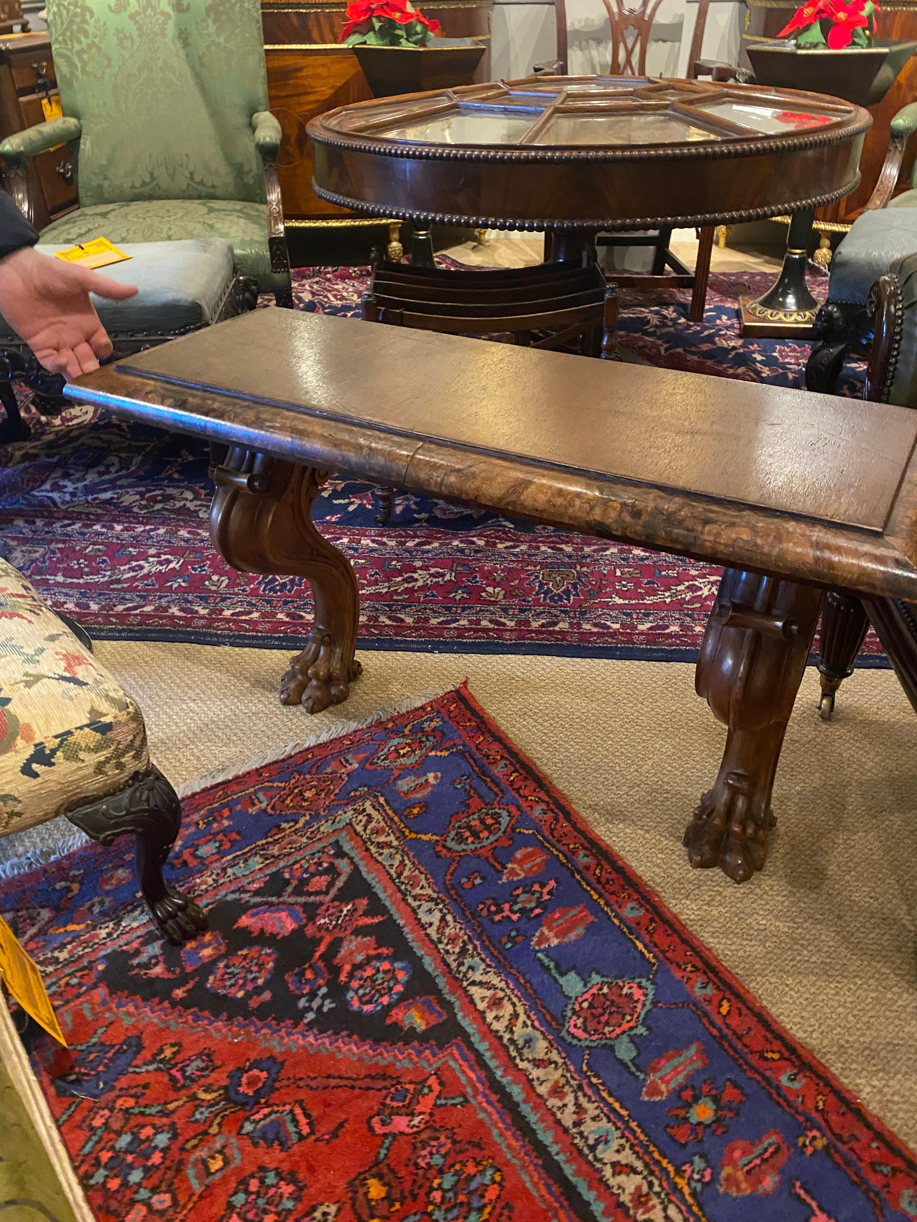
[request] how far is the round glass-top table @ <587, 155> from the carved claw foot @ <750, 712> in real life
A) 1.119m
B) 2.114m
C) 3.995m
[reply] A
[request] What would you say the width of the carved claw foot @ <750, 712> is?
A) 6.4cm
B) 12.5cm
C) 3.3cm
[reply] B
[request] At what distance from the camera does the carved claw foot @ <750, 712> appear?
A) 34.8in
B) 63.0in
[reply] B
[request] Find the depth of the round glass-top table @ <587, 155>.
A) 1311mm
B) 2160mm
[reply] B
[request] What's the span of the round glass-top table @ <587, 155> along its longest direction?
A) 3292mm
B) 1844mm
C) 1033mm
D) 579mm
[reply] C
